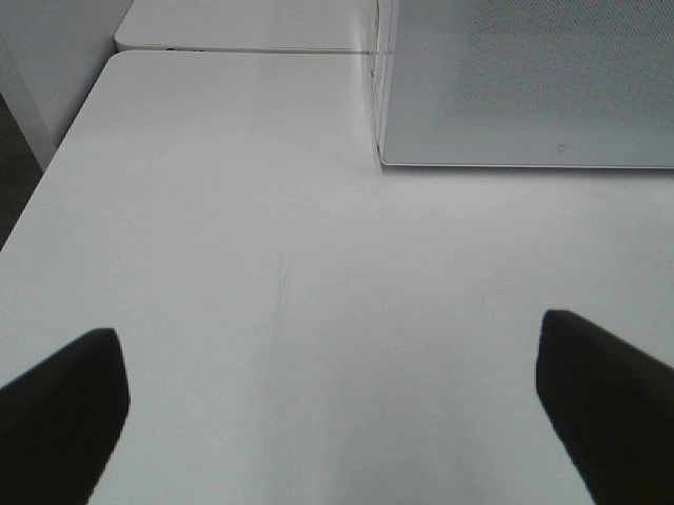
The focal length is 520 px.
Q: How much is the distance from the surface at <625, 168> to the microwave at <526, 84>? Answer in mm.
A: 171 millimetres
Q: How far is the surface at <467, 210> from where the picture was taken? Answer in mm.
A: 514 millimetres
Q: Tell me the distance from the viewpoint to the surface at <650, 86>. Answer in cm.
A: 47.1 centimetres
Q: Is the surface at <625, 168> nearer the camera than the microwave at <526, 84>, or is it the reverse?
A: the microwave at <526, 84>
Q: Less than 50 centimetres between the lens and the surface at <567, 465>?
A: yes
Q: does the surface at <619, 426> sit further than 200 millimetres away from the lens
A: no
